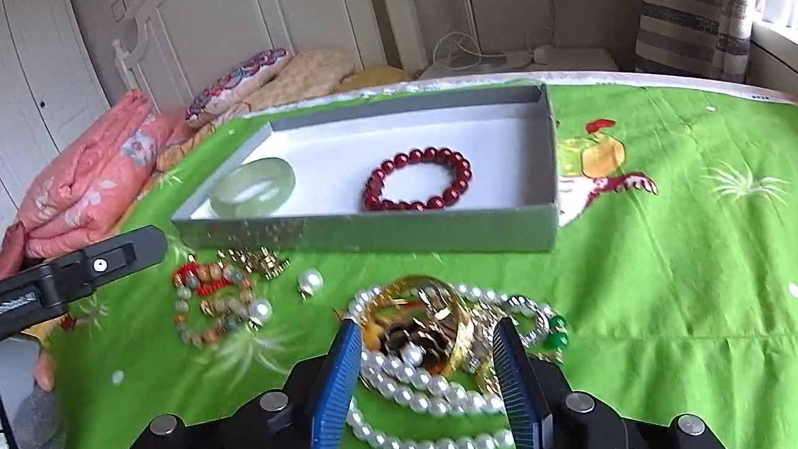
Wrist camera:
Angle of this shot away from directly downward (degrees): 53 deg
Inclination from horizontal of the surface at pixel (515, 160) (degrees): 2 deg
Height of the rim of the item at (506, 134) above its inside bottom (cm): 3 centimeters
